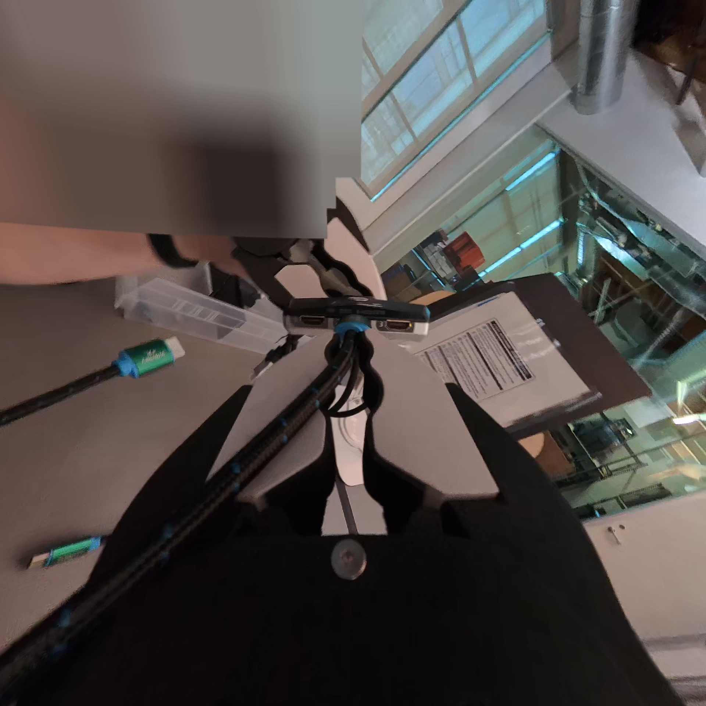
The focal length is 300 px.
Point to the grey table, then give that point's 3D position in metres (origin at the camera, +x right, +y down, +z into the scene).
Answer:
(76,439), at (-0.271, 0.085, 0.290)

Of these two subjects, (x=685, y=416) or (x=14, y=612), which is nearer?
(x=14, y=612)

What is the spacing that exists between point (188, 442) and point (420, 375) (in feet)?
0.232

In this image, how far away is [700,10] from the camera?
220.2 centimetres

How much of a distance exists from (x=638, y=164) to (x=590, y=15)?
1074 millimetres

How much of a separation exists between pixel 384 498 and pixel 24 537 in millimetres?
331

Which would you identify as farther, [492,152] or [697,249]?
[492,152]

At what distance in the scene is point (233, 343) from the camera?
1.678 ft

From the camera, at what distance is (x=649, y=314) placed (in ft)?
16.309

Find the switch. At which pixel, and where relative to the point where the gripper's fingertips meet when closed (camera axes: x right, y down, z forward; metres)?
(397, 311), offset (0.030, -0.019, 0.045)

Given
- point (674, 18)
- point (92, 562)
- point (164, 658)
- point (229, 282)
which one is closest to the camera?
point (164, 658)

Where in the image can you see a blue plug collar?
(349, 326)

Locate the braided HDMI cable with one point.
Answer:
(267, 439)

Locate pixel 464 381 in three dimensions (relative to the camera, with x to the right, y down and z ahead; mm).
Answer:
(192, 49, 511)

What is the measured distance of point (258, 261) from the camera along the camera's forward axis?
221 millimetres

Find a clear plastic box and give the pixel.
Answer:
(191, 313)

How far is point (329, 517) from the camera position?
486 millimetres

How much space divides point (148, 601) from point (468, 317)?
0.572 meters

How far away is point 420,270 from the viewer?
4.076 metres

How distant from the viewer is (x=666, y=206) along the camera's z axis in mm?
2169

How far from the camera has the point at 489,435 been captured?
7.8 centimetres

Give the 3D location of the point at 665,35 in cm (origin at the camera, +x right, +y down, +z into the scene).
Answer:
(252.0, -255.5, 238.6)
